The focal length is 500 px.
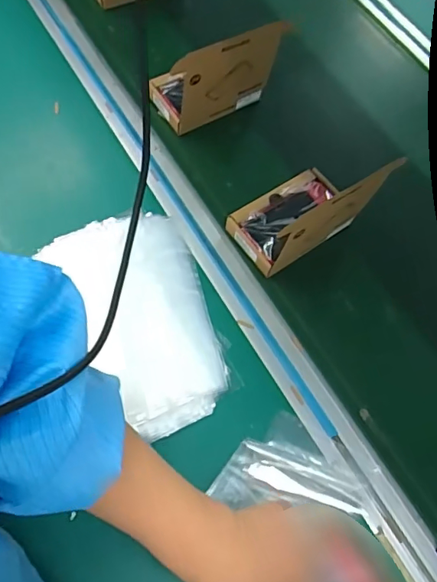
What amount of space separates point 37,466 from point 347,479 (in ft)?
1.005

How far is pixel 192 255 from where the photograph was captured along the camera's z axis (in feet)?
1.812

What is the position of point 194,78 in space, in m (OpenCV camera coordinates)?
(-0.026, -0.237, 0.561)

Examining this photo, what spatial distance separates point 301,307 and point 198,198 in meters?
0.182

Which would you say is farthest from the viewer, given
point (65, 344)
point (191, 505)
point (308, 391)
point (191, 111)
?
point (191, 111)

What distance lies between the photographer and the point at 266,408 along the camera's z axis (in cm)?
48.9

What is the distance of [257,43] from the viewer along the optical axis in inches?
22.21

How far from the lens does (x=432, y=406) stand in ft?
1.624

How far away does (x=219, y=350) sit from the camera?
0.513 m

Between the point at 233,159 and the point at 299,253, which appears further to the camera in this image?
the point at 233,159

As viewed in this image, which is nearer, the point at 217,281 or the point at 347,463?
the point at 347,463

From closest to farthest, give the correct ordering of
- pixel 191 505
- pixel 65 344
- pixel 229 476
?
pixel 65 344
pixel 191 505
pixel 229 476

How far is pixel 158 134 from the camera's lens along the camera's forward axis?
0.636m

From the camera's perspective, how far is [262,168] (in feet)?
2.148

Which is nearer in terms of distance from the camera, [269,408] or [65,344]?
[65,344]

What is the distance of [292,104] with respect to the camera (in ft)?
2.331

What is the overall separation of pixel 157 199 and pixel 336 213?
208 mm

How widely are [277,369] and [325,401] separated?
58 mm

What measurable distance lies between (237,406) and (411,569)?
20.9 centimetres

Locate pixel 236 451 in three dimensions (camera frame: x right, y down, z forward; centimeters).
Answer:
(1.7, 15.1, 47.1)

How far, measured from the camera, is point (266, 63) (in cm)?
60.5

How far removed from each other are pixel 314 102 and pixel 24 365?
0.608 m

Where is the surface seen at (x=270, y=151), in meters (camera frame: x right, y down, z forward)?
(0.070, -0.189, 0.679)
